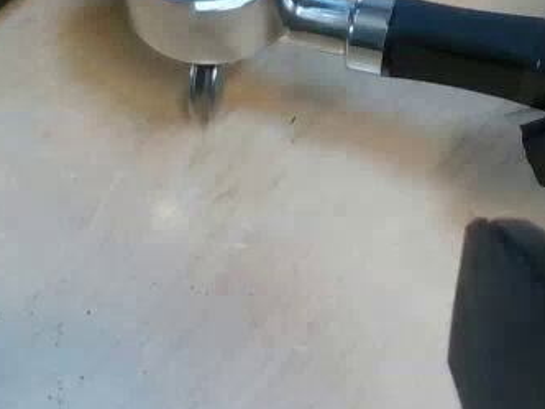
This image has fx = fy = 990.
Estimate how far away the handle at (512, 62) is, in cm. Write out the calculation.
True span ~ 2.3 cm
Edges: (508, 97), (518, 17)
Apparent span = sqrt((518 - 508)**2 + (97 - 17)**2) = 81 px
Distance = focal length * true span / apparent span = 990 * 2.3 / 81 = 28.1 cm
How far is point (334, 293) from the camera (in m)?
0.32
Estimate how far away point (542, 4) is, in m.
0.41
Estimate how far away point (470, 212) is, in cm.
34.4
